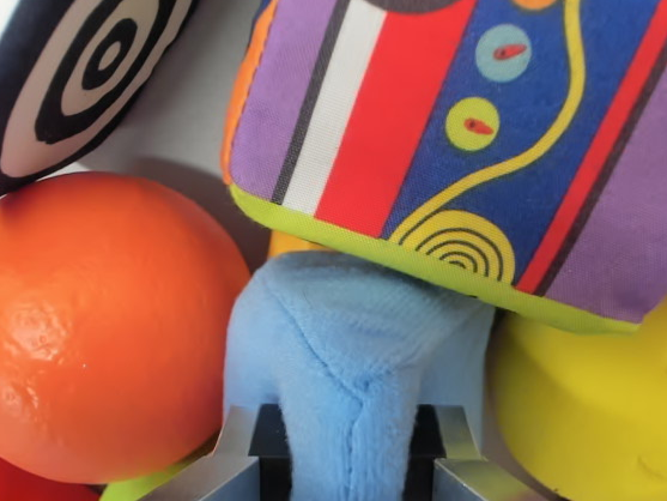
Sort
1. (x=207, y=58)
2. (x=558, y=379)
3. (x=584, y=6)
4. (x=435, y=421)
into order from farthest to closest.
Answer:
(x=207, y=58) > (x=558, y=379) > (x=435, y=421) > (x=584, y=6)

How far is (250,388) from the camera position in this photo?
11.8cm

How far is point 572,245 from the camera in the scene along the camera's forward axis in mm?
97

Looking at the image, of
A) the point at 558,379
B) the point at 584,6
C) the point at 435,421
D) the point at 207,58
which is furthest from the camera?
the point at 207,58

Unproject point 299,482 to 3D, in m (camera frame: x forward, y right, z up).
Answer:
(0.097, -0.005, -0.037)

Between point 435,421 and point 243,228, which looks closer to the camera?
point 435,421

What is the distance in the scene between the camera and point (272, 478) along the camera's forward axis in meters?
0.10

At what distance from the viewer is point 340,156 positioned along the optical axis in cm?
9.6

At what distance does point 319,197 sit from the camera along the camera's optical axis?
98 millimetres

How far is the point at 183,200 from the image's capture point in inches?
5.54

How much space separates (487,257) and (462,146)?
0.74 inches

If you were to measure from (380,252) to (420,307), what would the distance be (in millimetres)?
20

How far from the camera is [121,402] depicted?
0.408ft

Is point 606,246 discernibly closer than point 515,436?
Yes

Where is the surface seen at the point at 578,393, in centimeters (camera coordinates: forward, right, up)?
(13.6, 5.6, -3.3)

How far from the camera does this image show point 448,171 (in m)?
0.10

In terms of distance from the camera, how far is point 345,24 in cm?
9.0

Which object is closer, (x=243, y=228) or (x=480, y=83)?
(x=480, y=83)

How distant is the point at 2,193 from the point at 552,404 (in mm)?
129

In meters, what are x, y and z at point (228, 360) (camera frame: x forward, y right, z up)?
(0.127, -0.022, -0.023)

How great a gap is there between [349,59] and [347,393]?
53mm

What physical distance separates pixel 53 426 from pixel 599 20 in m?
0.12

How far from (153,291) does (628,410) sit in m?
0.11
